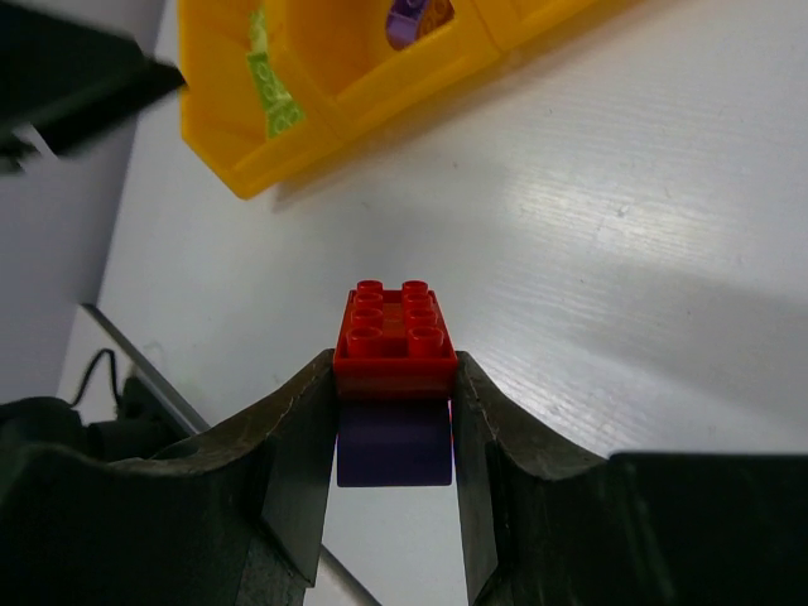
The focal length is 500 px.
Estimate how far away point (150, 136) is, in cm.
59.0
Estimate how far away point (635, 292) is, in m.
0.237
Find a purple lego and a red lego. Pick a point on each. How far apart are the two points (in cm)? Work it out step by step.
Purple lego: pixel (392, 442), depth ≈ 12.8 cm
Red lego: pixel (394, 354), depth ≈ 13.6 cm
Offset across the image ≈ 2.2 cm
Depth offset = 13.6 − 12.8 = 0.8 cm
Distance = √(offset across the image² + depth offset²) = √(2.2² + 0.8²) = 2.3 cm
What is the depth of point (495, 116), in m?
0.294
